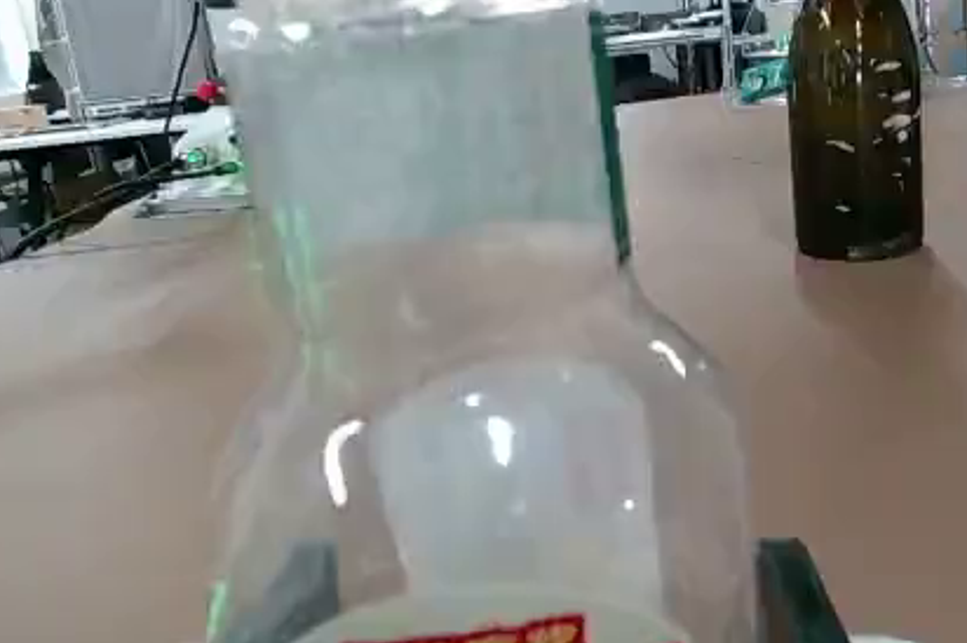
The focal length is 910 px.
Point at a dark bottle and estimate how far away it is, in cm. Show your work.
Location: (853, 95)
Edges: (796, 24), (906, 20)
Size in pixels = sqrt((906 - 796)^2 + (24 - 20)^2) = 110 px
Real size: about 6.9 cm
Depth = focal length * real size / size in pixels = 910 * 6.9 / 110 = 57.1 cm
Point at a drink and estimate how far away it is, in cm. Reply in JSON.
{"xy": [498, 454], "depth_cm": 10.4}
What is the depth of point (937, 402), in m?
0.386
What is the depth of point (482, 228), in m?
0.110
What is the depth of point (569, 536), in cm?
10.3
